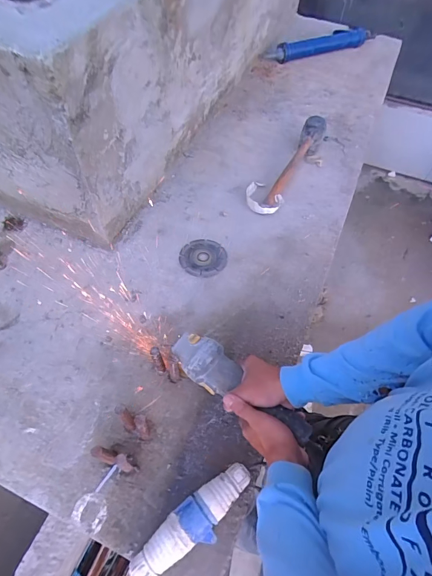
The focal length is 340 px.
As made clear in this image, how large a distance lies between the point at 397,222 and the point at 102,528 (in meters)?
1.79

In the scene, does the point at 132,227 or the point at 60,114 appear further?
the point at 132,227

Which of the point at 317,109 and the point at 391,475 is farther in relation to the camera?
the point at 317,109

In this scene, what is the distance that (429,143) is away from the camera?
173.8 centimetres

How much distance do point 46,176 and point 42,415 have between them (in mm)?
427

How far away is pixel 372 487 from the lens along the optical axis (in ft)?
0.87

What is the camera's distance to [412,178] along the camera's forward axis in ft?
6.16

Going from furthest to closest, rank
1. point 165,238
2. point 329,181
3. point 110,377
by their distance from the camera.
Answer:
point 329,181, point 165,238, point 110,377

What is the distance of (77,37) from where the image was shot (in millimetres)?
471

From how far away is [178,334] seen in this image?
66.0cm

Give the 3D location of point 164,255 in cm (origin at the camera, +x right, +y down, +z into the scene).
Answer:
(-11.4, -7.1, 75.6)

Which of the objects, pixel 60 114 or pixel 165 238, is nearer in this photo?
pixel 60 114

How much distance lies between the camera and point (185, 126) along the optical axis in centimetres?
86.7

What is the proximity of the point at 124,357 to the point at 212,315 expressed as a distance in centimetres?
18.8

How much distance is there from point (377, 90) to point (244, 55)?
470 millimetres

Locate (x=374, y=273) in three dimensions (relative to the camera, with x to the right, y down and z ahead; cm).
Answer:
(73.4, -6.6, 159.6)

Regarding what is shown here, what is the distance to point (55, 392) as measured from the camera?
60.1cm

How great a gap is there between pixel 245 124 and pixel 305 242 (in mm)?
471

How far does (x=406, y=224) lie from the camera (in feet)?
5.70

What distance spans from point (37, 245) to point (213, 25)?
2.061 feet

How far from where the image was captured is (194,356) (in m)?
0.55

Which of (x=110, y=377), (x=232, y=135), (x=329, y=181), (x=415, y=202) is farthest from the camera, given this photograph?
(x=415, y=202)

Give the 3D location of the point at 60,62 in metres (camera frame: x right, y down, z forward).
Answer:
(-0.208, -0.302, 0.462)
